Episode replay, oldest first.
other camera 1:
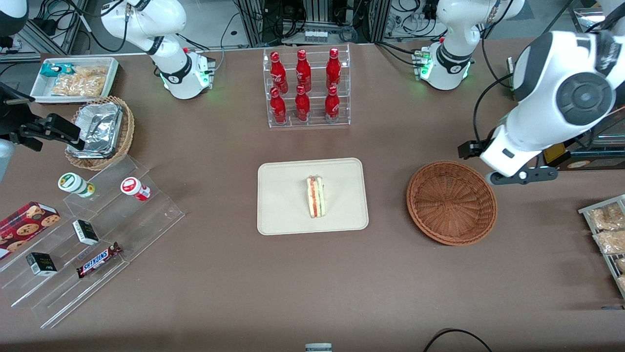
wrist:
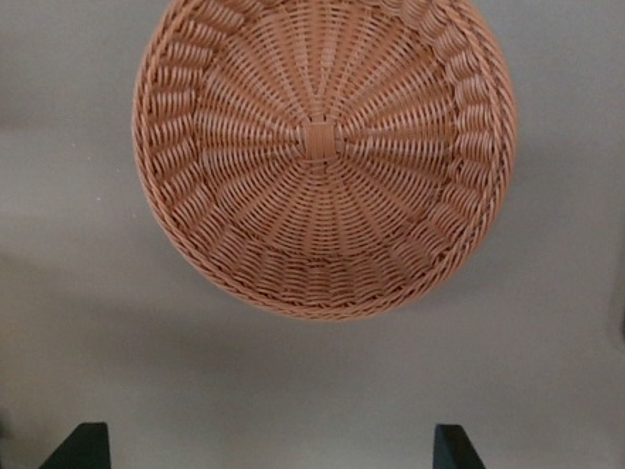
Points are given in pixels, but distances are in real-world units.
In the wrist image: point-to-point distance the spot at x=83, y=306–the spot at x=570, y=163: 48.0 centimetres
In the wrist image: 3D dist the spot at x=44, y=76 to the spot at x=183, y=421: 37.1 centimetres
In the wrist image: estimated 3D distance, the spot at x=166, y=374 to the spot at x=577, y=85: 47.1 centimetres
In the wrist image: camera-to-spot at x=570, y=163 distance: 45.4 centimetres
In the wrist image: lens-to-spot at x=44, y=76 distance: 48.6 centimetres
